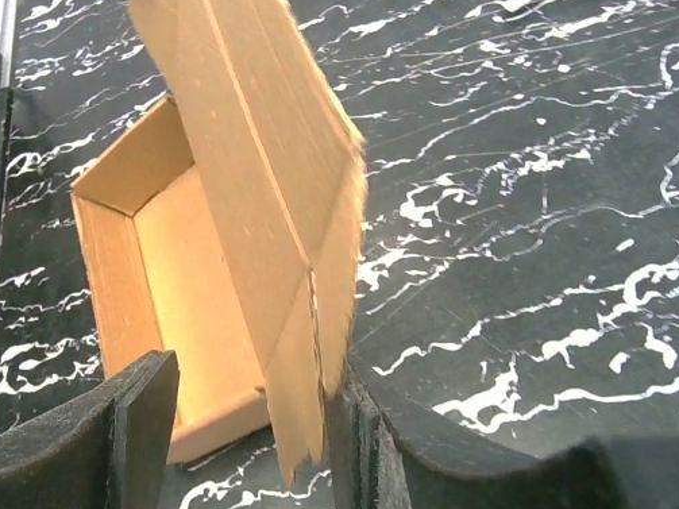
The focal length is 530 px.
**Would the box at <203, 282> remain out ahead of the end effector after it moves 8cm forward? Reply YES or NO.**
YES

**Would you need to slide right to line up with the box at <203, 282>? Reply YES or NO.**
NO

